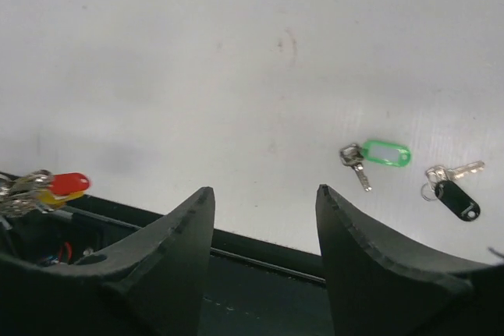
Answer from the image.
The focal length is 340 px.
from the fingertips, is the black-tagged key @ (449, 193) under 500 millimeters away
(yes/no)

Yes.

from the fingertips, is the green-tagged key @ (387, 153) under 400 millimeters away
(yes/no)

Yes.

